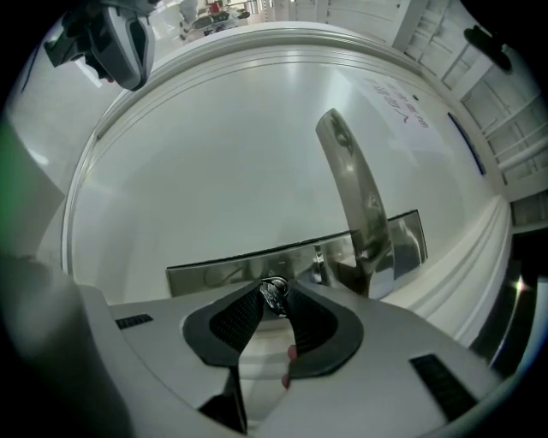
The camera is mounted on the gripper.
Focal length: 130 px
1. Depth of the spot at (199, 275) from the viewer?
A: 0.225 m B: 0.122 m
B
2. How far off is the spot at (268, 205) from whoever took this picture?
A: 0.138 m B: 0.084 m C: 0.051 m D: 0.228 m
A
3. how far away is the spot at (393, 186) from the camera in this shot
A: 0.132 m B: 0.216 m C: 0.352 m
A
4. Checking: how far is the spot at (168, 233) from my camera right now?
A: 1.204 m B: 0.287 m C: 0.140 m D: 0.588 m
C
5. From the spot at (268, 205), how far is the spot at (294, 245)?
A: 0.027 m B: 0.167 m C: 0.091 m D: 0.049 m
D
